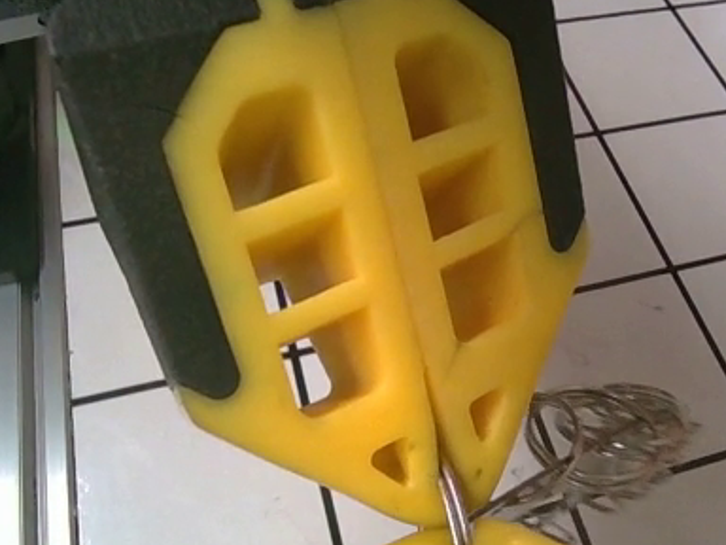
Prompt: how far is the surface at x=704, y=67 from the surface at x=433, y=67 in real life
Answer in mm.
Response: approx 451 mm

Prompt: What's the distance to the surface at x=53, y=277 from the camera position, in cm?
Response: 37.6 cm, roughly.

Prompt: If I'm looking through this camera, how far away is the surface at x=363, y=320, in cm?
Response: Its depth is about 8.3 cm.

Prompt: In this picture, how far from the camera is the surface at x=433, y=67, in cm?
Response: I'd estimate 8.4 cm.

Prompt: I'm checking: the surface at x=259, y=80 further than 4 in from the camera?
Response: No

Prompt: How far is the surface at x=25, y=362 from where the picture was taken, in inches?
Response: 13.8 in from the camera.

